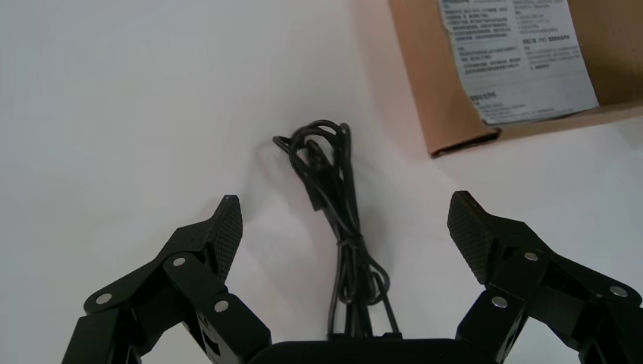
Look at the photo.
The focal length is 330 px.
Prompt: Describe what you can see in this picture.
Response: A bundled black cable lies on a plain white surface, between the two black fingers of a gripper. At the upper right is part of an open brown cardboard box with a white sheet of printed paper in it.

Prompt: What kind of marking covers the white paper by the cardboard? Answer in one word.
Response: Text

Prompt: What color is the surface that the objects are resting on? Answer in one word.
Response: White

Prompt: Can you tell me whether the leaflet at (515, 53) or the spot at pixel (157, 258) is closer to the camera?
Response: spot at pixel (157, 258)

